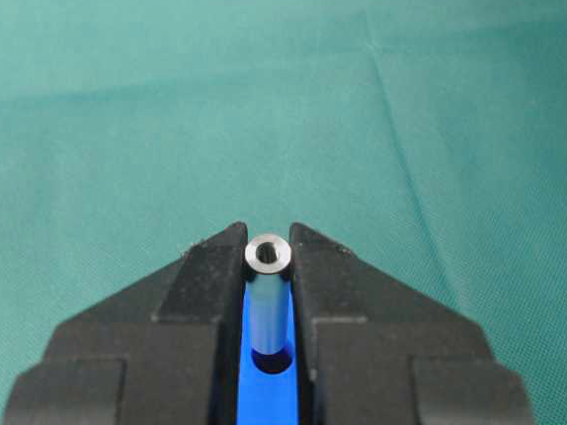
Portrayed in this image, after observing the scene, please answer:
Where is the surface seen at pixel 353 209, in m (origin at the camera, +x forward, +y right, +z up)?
(0.287, 0.031, 0.002)

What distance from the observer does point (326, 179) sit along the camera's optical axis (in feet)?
0.97

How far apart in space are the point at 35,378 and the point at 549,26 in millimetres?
341

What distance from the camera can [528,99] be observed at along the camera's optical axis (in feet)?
1.05

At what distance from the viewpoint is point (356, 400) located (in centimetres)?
8.1

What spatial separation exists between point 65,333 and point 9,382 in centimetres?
18.0

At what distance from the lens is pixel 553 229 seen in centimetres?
28.2

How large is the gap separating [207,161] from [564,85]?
0.18m

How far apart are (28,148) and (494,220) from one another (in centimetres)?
21.8

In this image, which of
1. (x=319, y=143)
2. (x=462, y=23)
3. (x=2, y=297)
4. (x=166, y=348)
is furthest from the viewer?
(x=462, y=23)

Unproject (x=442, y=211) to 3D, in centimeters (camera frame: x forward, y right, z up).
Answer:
(28.7, 7.0, 0.1)

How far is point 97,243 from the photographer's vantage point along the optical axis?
0.910 ft

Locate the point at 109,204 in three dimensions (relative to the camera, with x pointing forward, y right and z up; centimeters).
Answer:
(28.8, -7.9, 0.4)

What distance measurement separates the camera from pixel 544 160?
0.30 m

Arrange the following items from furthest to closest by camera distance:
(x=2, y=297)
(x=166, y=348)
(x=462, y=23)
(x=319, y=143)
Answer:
(x=462, y=23) > (x=319, y=143) > (x=2, y=297) > (x=166, y=348)

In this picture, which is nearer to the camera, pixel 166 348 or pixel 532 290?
pixel 166 348

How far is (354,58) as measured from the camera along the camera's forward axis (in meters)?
0.33

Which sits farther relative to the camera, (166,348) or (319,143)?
(319,143)

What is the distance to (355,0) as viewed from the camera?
357mm

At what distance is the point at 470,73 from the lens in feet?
1.08

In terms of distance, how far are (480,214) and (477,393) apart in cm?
21.6

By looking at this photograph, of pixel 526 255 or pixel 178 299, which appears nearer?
pixel 178 299
